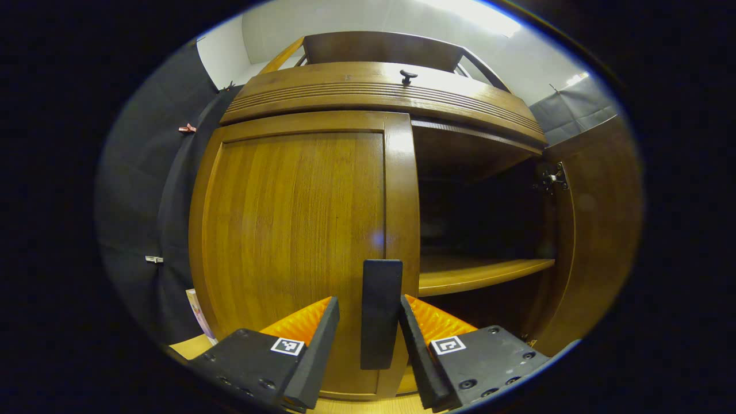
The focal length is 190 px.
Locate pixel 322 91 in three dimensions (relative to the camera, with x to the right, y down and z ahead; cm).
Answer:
(-5.9, -18.1, 19.4)

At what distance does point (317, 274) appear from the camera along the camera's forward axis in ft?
0.550

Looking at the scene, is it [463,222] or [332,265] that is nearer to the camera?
[332,265]

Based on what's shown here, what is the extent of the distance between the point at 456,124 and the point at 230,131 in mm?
310

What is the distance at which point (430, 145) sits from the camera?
0.262 metres

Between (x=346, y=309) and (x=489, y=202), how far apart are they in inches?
17.25

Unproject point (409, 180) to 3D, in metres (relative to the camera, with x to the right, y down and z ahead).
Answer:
(0.044, -0.034, 0.182)

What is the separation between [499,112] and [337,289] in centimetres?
36.5

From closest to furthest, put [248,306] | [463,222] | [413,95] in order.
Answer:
[248,306] < [413,95] < [463,222]

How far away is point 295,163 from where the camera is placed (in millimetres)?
180

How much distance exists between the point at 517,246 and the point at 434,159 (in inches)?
10.68

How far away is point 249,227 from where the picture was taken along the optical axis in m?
0.168

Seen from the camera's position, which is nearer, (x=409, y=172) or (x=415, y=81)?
(x=409, y=172)

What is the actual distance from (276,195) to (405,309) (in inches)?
6.65

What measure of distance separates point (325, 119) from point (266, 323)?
0.280 meters

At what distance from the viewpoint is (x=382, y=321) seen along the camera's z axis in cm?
12.0

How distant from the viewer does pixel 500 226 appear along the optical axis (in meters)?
0.353

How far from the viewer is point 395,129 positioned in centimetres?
18.6

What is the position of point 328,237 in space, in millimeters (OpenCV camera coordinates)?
(-37, 31, 173)

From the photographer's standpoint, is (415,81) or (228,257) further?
(415,81)

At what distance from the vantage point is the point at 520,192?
0.283 m

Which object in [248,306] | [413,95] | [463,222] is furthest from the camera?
[463,222]

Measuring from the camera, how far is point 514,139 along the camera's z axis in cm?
21.1
